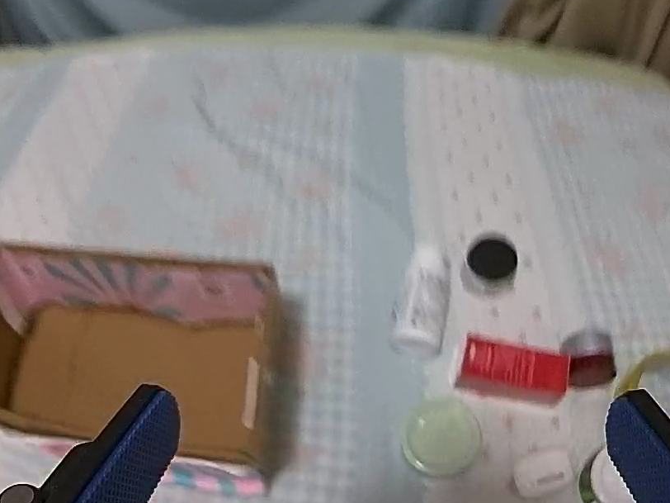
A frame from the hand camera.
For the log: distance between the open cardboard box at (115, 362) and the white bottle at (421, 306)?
31.9 cm
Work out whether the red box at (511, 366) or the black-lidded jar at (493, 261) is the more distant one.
the black-lidded jar
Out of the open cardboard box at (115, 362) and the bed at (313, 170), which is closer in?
the open cardboard box
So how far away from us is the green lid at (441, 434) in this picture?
44.8 cm
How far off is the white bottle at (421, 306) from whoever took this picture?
49.1 cm
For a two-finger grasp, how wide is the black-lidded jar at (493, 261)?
5.7 cm
